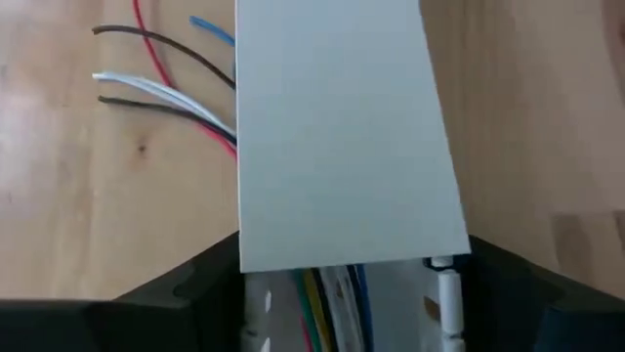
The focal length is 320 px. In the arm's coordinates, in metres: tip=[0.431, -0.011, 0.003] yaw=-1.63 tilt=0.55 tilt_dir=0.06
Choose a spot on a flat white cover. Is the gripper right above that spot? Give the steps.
Flat white cover: pixel (336, 137)
Going straight down, the gripper lands at: (344, 233)
Offset right in the picture ≈ -0.001 m
Offset up in the picture ≈ 0.024 m
Picture right, in the arm's axes = (cos(yaw), sin(yaw)) = (cos(-1.63), sin(-1.63)) = (-0.059, -0.998)
Picture up, in the arm's axes = (-sin(yaw), cos(yaw)) = (0.998, -0.059)
Move = offset right × picture right + offset up × picture up = -0.001 × (-0.059, -0.998) + 0.024 × (0.998, -0.059) = (0.024, 0.000) m
Target = tip + move = (0.431, -0.011) + (0.024, 0.000) = (0.455, -0.011) m
Length of the move = √(0.024² + 0.000²) = 0.024 m
Lined up (within 0.02 m)? 0.024 ≥ 0.02, so no
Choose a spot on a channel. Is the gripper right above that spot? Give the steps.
Channel: pixel (327, 303)
Going straight down, the gripper lands at: (344, 233)
Offset right in the picture ≈ -0.006 m
Offset up in the picture ≈ -0.022 m
Picture right, in the arm's axes = (cos(yaw), sin(yaw)) = (cos(-1.63), sin(-1.63)) = (-0.059, -0.998)
Picture up, in the arm's axes = (-sin(yaw), cos(yaw)) = (0.998, -0.059)
Move = offset right × picture right + offset up × picture up = -0.006 × (-0.059, -0.998) + (-0.022) × (0.998, -0.059) = (-0.022, 0.007) m
Target = tip + move = (0.431, -0.011) + (-0.022, 0.007) = (0.409, -0.004) m
Length of the move = √((-0.022)² + 0.007²) = 0.023 m
Lined up (within 0.02 m)? 0.023 ≥ 0.02, so no
